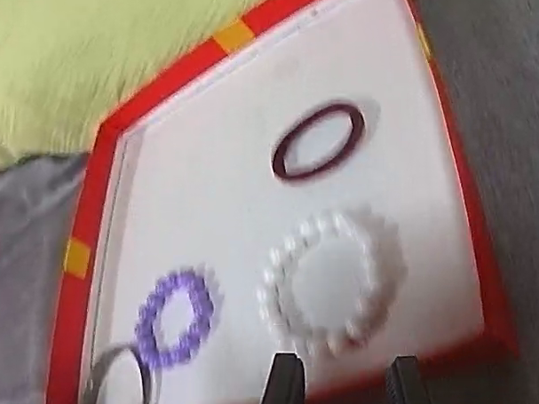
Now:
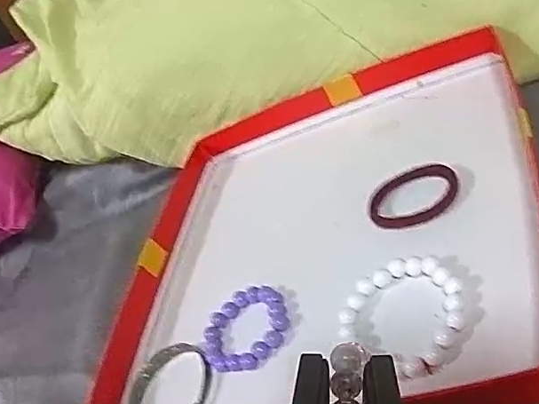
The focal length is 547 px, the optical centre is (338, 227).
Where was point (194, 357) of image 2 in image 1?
[130, 358]
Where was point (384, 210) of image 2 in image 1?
[289, 164]
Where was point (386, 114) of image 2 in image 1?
[283, 52]
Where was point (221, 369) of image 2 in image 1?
[157, 367]
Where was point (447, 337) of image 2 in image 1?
[366, 303]
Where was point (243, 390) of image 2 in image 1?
[180, 386]
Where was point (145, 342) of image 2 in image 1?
[87, 349]
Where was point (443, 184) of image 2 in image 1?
[346, 122]
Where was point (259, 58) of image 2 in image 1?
[142, 23]
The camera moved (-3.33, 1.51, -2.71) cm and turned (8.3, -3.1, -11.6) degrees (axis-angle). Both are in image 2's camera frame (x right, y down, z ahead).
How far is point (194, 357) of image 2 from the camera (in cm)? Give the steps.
Match in image 1: (130, 358)
Lens distortion: too large to triangulate
Estimated depth ≈ 31.3 cm
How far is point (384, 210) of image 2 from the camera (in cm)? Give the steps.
Match in image 1: (289, 164)
Lens distortion: small
With the camera's turn undone = (289, 164) rotated by (-8.3, 3.1, 11.6) degrees = (324, 238)
Shift in x = 324 − 384 = -60 px
Pixels from centre = 324 − 338 = -14 px
Depth = (focal length × move right − pixels from centre × move ahead) / shift = (547 × (-3.33) − (-14) × (-2.71)) / (-60) = (-1821.51 − 37.94) / (-60) = -1859.45 / (-60) = 31.0 cm
